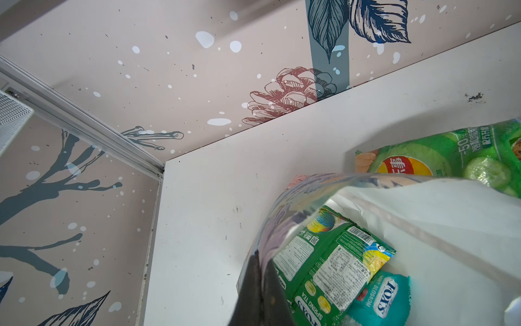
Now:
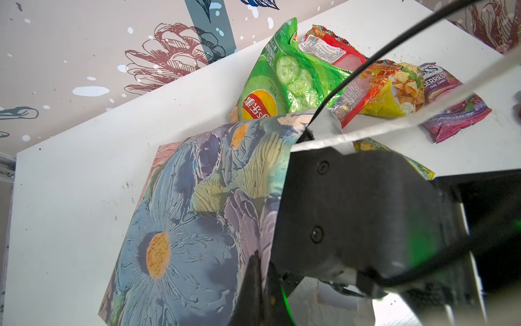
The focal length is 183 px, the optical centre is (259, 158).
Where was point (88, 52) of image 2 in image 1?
[224, 94]
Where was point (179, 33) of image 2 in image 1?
[297, 75]
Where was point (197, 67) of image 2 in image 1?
[306, 103]
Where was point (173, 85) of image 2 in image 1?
[282, 119]
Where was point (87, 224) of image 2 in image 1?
[205, 235]
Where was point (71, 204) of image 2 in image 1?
[195, 213]
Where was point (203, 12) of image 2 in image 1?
[325, 55]
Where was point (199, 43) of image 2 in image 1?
[313, 82]
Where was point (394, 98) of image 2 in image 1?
out of view
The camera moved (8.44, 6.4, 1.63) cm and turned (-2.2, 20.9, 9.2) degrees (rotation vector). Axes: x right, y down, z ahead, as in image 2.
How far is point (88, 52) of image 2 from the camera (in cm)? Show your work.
In image 1: (224, 94)
Lens distortion: small, but non-square pixels can throw off triangulation
Depth by eye ≈ 37.8 cm
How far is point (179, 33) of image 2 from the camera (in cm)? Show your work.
In image 1: (297, 75)
Lens distortion: small, but non-square pixels can throw off triangulation
Depth by eye ≈ 43.0 cm
